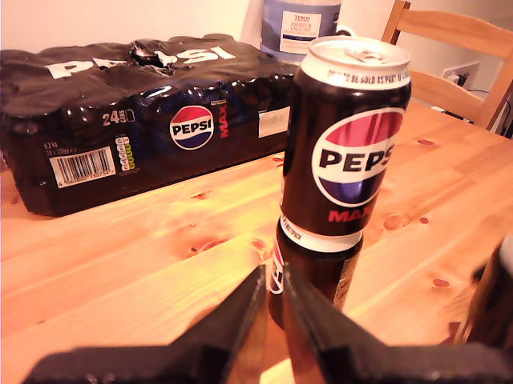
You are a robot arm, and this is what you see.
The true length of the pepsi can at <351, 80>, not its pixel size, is 11.9 centimetres.
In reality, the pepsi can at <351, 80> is 5.9 centimetres wide.
